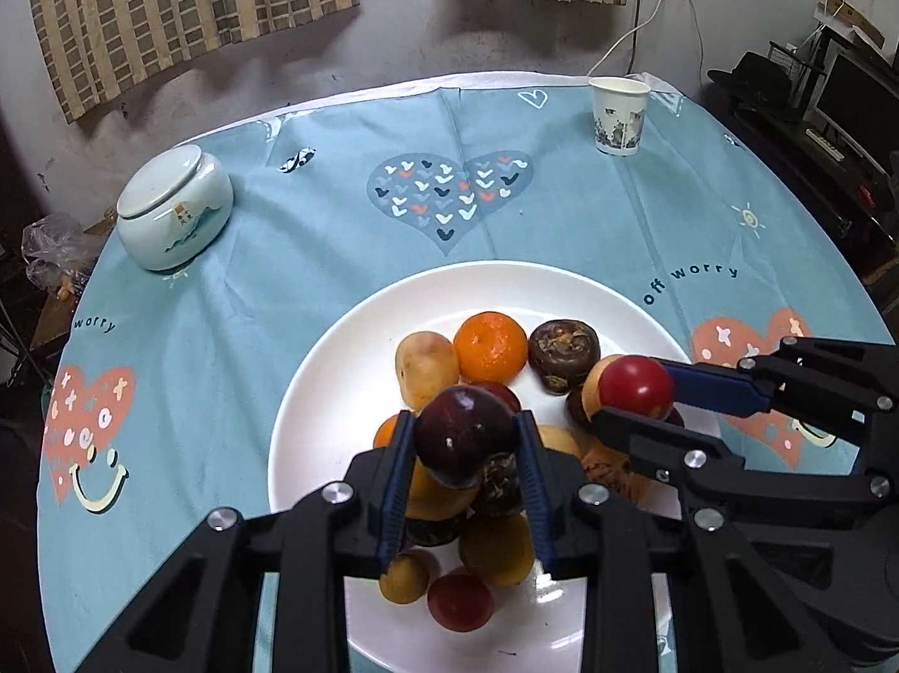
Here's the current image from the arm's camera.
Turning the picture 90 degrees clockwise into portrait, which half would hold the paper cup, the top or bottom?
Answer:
Bottom
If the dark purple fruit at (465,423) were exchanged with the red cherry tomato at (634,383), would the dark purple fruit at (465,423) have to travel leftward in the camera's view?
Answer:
No
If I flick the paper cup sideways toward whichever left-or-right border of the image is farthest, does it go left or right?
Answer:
Left
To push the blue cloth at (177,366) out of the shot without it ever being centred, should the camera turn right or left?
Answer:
Right
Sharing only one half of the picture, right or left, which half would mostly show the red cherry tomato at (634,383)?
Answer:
Right
